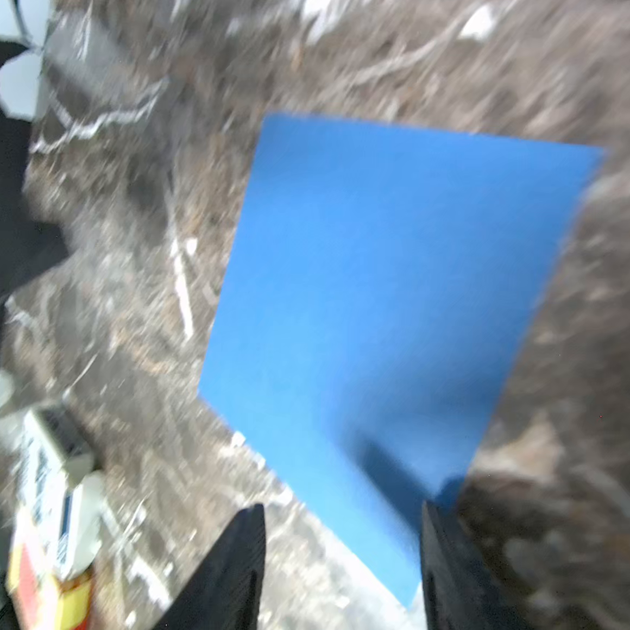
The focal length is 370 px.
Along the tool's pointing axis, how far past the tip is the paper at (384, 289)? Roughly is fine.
0.04 m.
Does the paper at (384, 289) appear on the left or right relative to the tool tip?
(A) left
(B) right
B
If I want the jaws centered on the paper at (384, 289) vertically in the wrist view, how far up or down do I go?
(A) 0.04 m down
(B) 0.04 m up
B
